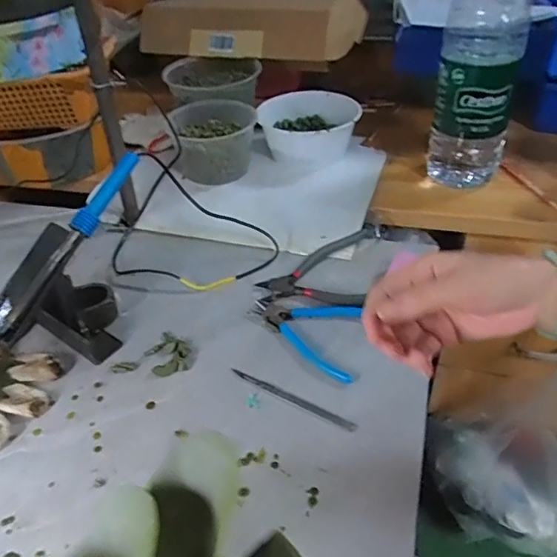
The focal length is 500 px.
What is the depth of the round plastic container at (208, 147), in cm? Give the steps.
Opposite edges: (169, 117), (256, 117)
Real span across the view ~ 14.0 cm
Span in pixels = 256 - 169 = 87 px
Depth = focal length * real span / span in pixels = 500 * 14.0 / 87 = 80.5 cm
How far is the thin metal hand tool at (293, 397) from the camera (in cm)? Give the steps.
Opposite edges: (230, 368), (356, 429)
Real span across the view ~ 13.8 cm
Span in pixels = sqrt((356 - 230)**2 + (429 - 368)**2) = 140 px
Depth = focal length * real span / span in pixels = 500 * 13.8 / 140 = 49.3 cm
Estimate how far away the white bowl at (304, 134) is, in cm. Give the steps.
Opposite edges: (256, 114), (362, 114)
Real span across the view ~ 17.8 cm
Span in pixels = 362 - 256 = 106 px
Depth = focal length * real span / span in pixels = 500 * 17.8 / 106 = 84.0 cm
